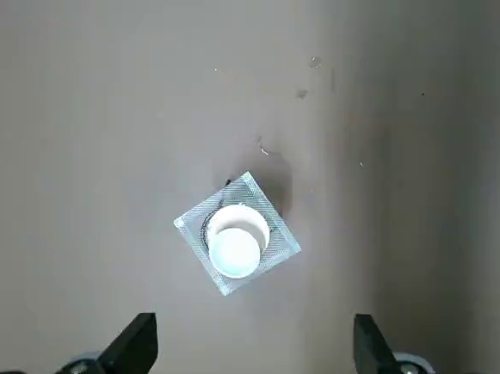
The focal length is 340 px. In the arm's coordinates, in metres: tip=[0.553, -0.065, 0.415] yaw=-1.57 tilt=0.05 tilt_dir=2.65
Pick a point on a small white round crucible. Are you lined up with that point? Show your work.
Small white round crucible: at (235, 245)
Where the gripper would land: (277, 212)
Offset right in the picture ≈ -0.053 m
Offset up in the picture ≈ -0.040 m
Picture right, in the arm's axes = (cos(yaw), sin(yaw)) = (cos(-1.57), sin(-1.57)) = (0.001, -1.000)
Picture up, in the arm's axes = (-sin(yaw), cos(yaw)) = (1.000, 0.001)
Move = offset right · picture right + offset up · picture up = -0.053 · (0.001, -1.000) + (-0.040) · (1.000, 0.001) = (-0.040, 0.053) m
Goal = tip + move = (0.553, -0.065) + (-0.040, 0.053) = (0.513, -0.012) m
Distance to move = √((-0.040)² + 0.053²) = 0.066 m
Lined up (within 0.02 m)? 0.066 ≥ 0.02, so no
